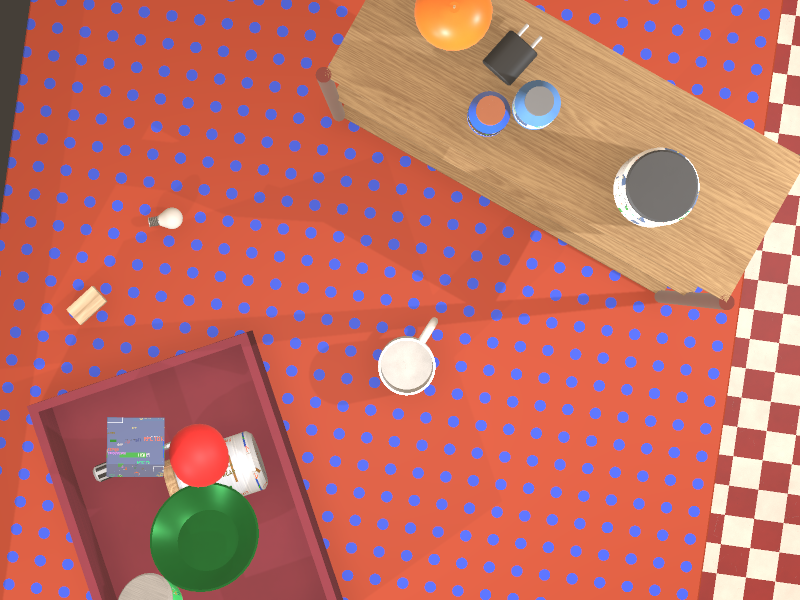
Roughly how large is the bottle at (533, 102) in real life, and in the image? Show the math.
Actual span ≈ 4.7 cm
Endpoints: (520, 88), (551, 120)
Span in the image = √((551 − 520)² + (120 − 88)²) = 45 px
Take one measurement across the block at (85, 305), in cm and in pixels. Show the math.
Actual span ≈ 4.8 cm
Endpoints: (73, 317), (100, 293)
Span in the image = √((100 − 73)² + (317 − 293)²) = 36 px
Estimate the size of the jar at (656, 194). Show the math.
Actual span ≈ 8.0 cm
Endpoints: (656, 148), (656, 226)
Span in the image = 226 − 148 = 78 px
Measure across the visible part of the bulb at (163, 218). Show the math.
Actual span ≈ 4.7 cm
Endpoints: (148, 218), (182, 218)
Span in the image = 182 − 148 = 34 px
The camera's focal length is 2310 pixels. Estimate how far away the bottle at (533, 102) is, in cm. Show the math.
Distance from the camera = focal length × actual span ÷ span in the image = 2310 × 4.7 ÷ 45 = 241.3 cm
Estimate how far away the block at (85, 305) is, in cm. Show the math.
Distance from the camera = focal length × actual span ÷ span in the image = 2310 × 4.8 ÷ 36 = 308.0 cm
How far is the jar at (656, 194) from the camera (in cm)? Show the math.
Distance from the camera = focal length × actual span ÷ span in the image = 2310 × 8.0 ÷ 78 = 236.9 cm
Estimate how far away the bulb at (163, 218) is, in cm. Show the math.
Distance from the camera = focal length × actual span ÷ span in the image = 2310 × 4.7 ÷ 34 = 319.3 cm
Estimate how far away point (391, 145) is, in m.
3.104
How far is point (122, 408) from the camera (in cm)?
310.5
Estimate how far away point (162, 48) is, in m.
3.102
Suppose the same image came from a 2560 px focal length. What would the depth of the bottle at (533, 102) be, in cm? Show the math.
Distance from the camera = focal length × actual span ÷ span in the image = 2560 × 4.7 ÷ 45 = 267.4 cm
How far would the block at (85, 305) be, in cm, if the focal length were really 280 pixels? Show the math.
Distance from the camera = focal length × actual span ÷ span in the image = 280 × 4.8 ÷ 36 = 37.3 cm
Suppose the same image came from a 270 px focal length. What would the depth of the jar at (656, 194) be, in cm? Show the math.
Distance from the camera = focal length × actual span ÷ span in the image = 270 × 8.0 ÷ 78 = 27.7 cm
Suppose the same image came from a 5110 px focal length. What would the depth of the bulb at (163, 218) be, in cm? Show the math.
Distance from the camera = focal length × actual span ÷ span in the image = 5110 × 4.7 ÷ 34 = 706.4 cm
